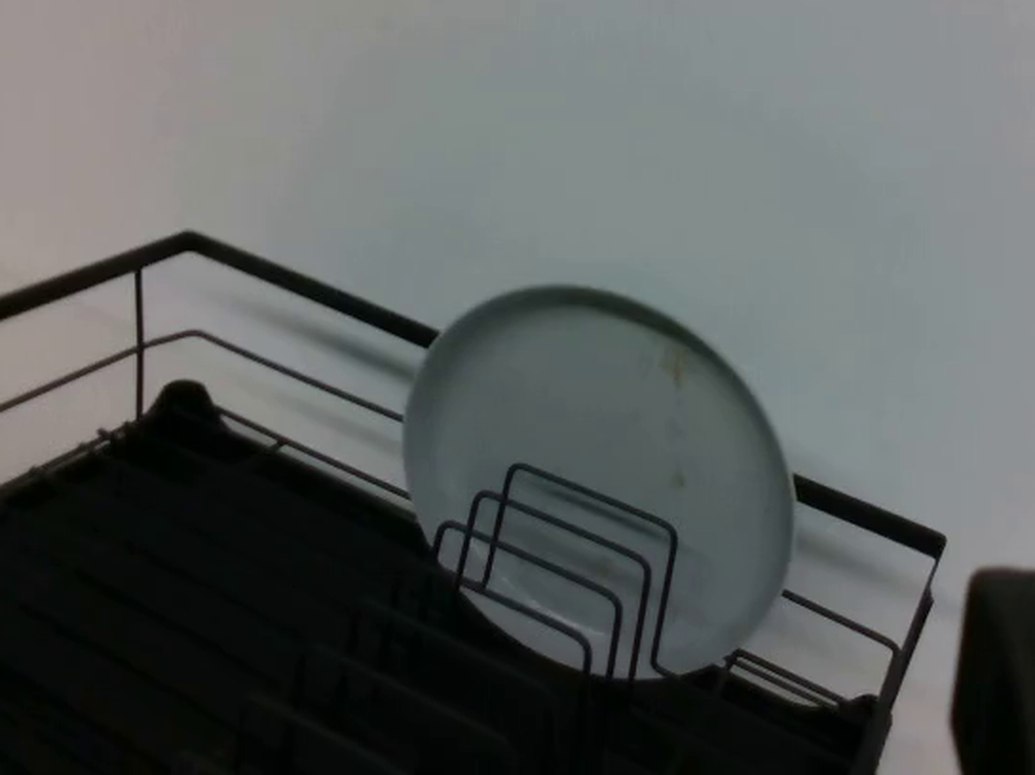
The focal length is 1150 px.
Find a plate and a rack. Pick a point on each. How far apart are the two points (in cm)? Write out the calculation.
Plate: at (578, 384), depth: about 52.1 cm
Rack: at (209, 604), depth: about 52.2 cm
Offset in the image plane: about 19.3 cm
Depth offset = 52.2 - 52.1 = 0.1 cm
Straight-line distance = sqrt(offset in the image plane^2 + depth offset^2) = sqrt(19.3^2 + 0.1^2) = 19.3 cm
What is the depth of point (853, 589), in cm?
59.3
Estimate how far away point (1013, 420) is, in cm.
54.1
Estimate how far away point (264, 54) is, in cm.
62.6
